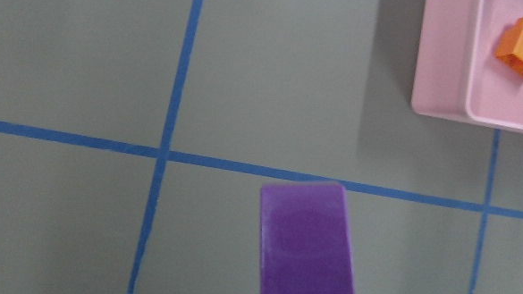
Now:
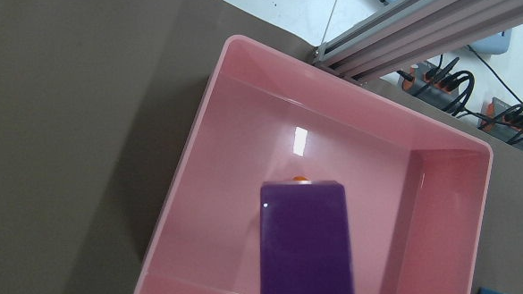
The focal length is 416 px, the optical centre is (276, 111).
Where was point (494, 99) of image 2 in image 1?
out of view
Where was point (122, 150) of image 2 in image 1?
[381, 8]
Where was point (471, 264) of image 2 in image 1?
out of view
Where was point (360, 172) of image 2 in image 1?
out of view
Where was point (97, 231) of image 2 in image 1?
[376, 78]
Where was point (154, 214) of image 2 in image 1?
[414, 61]
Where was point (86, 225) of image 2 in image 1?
[367, 74]
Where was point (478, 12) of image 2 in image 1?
out of view
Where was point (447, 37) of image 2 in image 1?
out of view
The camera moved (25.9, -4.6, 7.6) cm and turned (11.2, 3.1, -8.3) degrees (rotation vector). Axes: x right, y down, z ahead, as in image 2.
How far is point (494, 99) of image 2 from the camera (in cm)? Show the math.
Same point in image 1: out of view, so can't triangulate
Depth by eye ~ 74.0 cm
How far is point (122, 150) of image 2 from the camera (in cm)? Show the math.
Same point in image 1: (381, 8)
Lens distortion: small
Without the rotation = (381, 8) rotated by (-11.2, -3.1, 8.3) degrees = (363, 106)
Parallax in x = 363 - 122 = 241 px
Pixels from centre = 363 - 276 = 87 px
Depth = (focal length * move right - pixels from centre * move ahead) / parallax = (416 * 25.9 - 87 * 7.6) / 241 = (10774.4 - 661.2) / 241 = 10113.2 / 241 = 42.0 cm
